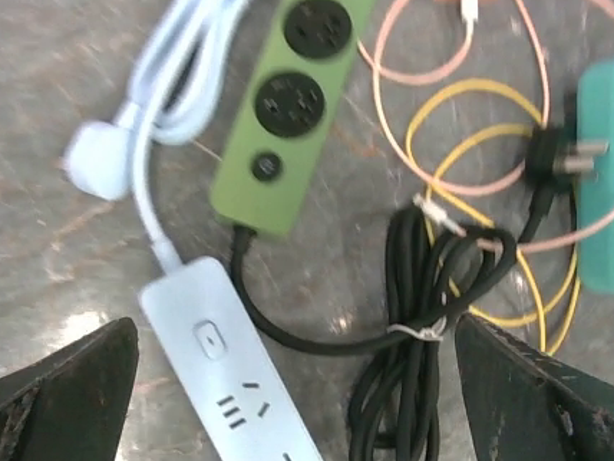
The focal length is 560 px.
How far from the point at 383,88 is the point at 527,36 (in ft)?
0.344

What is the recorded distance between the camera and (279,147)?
11.39 inches

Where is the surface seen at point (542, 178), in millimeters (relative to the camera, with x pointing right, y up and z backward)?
(135, 29, -325)

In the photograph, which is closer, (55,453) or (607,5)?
(55,453)

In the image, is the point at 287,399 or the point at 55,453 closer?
the point at 55,453

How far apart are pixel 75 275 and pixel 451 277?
0.209 metres

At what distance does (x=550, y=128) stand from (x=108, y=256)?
0.257 meters

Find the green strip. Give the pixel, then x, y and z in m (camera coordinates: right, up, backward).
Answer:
(301, 73), at (-0.003, 0.080, -0.294)

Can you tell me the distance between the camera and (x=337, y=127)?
329 mm

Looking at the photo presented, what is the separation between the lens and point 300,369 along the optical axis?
0.307 metres

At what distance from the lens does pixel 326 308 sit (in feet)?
1.032

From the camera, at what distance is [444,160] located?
0.339 m

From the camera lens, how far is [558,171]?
32.1cm

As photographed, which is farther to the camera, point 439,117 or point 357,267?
point 439,117

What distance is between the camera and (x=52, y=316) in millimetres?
285

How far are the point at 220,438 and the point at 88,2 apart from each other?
0.790 ft

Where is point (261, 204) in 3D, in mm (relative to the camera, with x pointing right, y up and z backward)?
(-23, 13, -283)

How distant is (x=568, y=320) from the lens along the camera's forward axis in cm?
34.4
